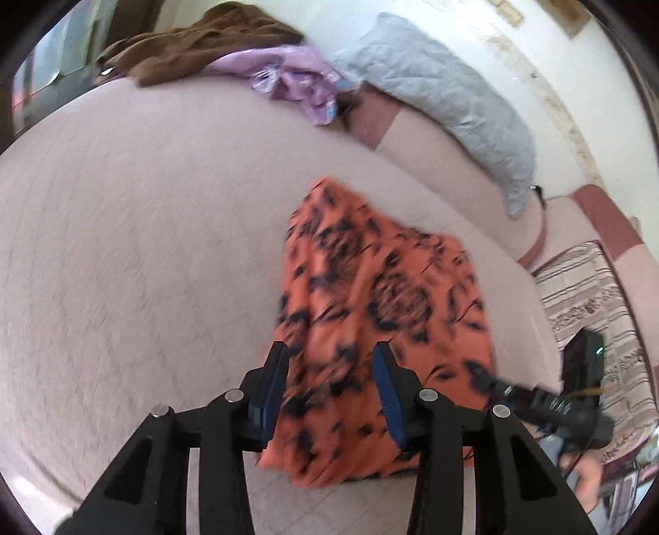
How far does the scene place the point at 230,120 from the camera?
294 millimetres

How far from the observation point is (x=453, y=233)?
0.458 m

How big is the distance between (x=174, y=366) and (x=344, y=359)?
0.329 feet

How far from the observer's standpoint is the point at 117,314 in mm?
118

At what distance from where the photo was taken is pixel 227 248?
0.188m

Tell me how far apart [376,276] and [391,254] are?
35mm

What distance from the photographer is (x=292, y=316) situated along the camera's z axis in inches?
5.85

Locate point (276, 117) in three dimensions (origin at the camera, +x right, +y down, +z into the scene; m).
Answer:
(-0.088, -0.284, 0.362)

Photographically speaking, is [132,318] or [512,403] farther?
[512,403]

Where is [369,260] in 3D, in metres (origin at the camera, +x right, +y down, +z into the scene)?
(0.031, -0.016, 0.189)

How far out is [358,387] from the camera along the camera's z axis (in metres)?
0.133

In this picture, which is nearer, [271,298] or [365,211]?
[271,298]

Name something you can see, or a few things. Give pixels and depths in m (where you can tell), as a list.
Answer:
- pink quilted bed [143,247]: 0.149 m
- striped rug [592,296]
- grey quilted pillow [444,94]: 0.374 m
- purple garment [288,78]: 0.346 m
- brown garment [198,46]

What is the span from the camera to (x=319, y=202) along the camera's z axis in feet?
0.646

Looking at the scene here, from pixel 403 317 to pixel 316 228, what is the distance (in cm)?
9.2

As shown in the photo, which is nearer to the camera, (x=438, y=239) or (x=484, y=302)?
(x=438, y=239)

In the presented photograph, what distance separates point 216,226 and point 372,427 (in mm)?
188

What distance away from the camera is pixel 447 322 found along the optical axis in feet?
0.665
